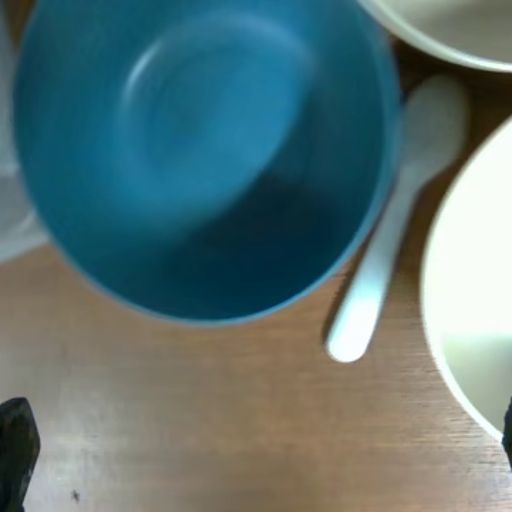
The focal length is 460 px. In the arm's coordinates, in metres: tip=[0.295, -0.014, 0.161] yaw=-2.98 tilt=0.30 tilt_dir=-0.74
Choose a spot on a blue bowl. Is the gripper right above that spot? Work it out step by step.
Blue bowl: at (208, 107)
Spot straight below the gripper: (306, 292)
Offset right in the image ≈ -0.060 m
Offset up in the image ≈ 0.083 m
Image right, in the arm's axes = (cos(yaw), sin(yaw)) = (cos(-2.98), sin(-2.98)) = (-0.987, -0.161)
Image up, in the arm's axes = (-sin(yaw), cos(yaw)) = (0.161, -0.987)
Move = offset right × image right + offset up × image up = -0.060 × (-0.987, -0.161) + 0.083 × (0.161, -0.987) = (0.073, -0.072) m
Goal = tip + move = (0.295, -0.014) + (0.073, -0.072) = (0.368, -0.086) m
Length of the move = √(0.073² + (-0.072)²) = 0.103 m
Lined up (within 0.02 m)? 0.103 ≥ 0.02, so no
